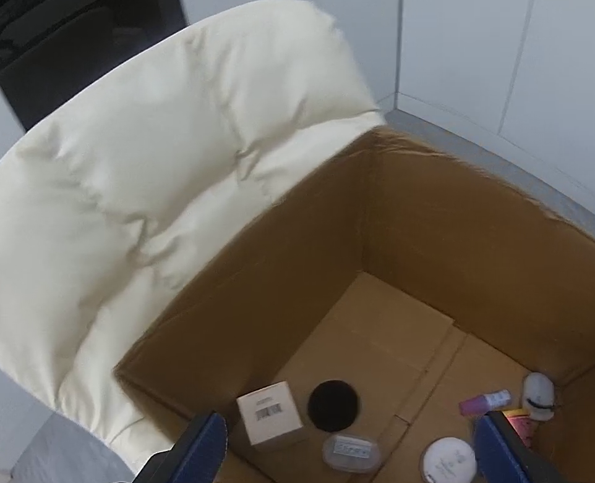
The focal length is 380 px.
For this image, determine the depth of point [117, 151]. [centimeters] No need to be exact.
about 32 cm
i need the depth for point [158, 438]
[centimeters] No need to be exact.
about 28 cm
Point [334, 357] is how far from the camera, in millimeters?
about 402 mm
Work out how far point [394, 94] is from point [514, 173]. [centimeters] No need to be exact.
about 54 cm
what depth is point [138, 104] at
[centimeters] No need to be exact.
about 33 cm
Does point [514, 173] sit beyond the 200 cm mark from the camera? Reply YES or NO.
NO
